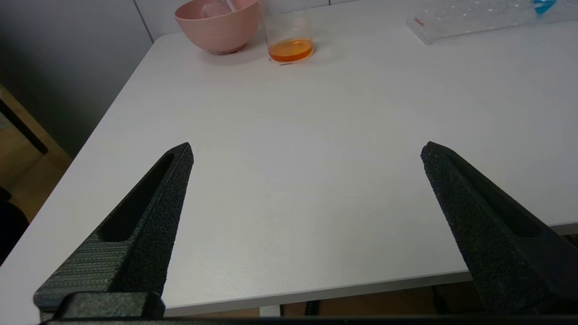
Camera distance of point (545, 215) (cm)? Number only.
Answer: 22.3
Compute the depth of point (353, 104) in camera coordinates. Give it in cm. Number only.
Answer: 35.4
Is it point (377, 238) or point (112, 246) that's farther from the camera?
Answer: point (377, 238)
